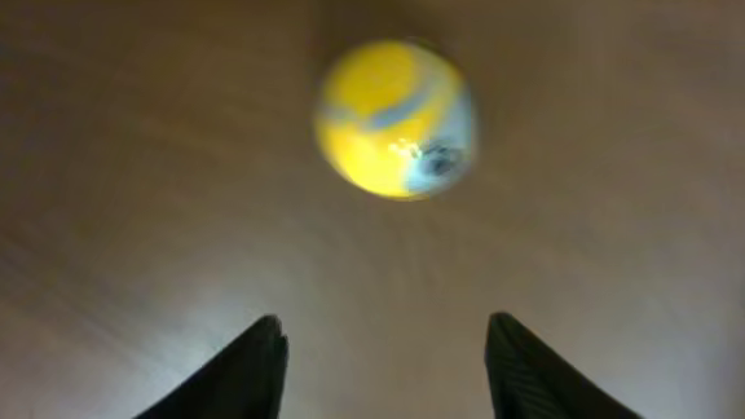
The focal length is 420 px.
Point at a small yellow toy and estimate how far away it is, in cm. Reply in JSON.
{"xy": [395, 117], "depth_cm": 15.5}
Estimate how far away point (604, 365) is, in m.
0.187
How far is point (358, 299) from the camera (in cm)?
21.6
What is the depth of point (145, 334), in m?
0.257
